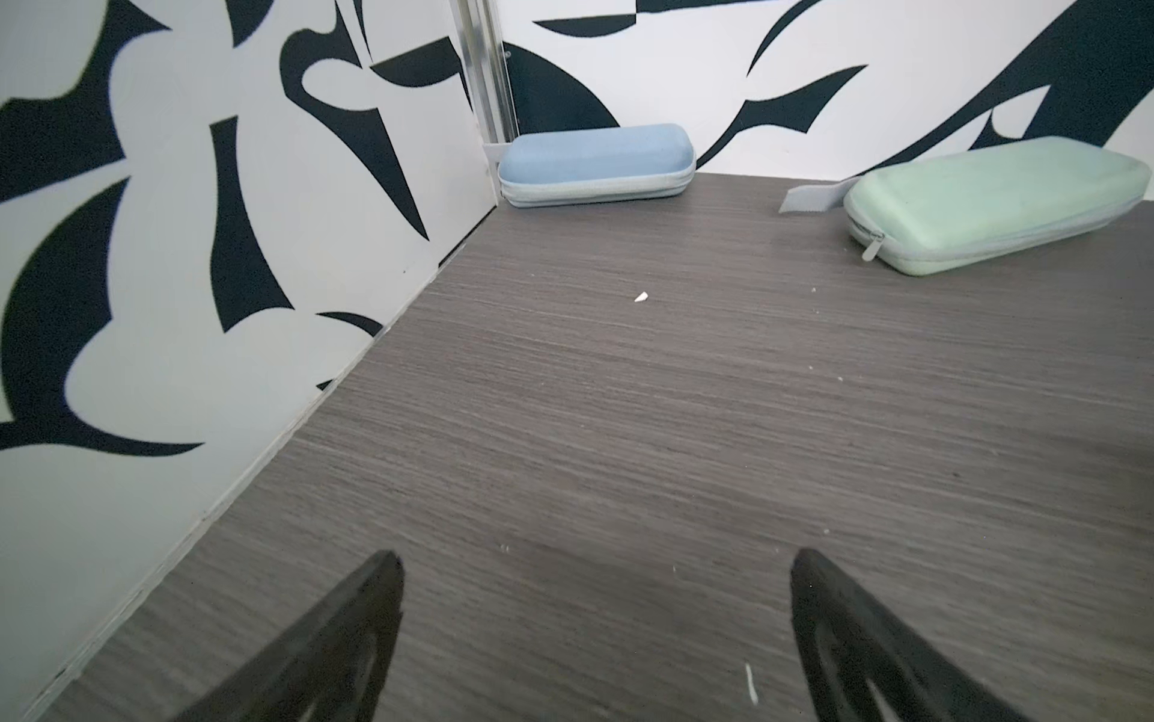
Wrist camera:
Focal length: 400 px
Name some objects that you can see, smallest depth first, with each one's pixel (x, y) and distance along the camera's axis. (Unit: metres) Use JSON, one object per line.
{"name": "light green zipper case", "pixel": [933, 215], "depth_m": 0.264}
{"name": "light blue zipper case", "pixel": [596, 165], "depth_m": 0.375}

